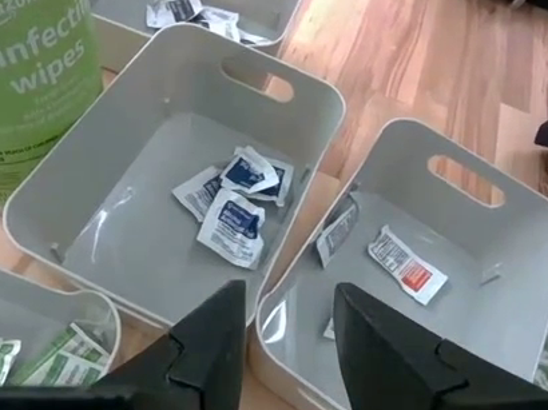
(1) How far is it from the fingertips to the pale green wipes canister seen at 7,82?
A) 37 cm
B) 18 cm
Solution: B
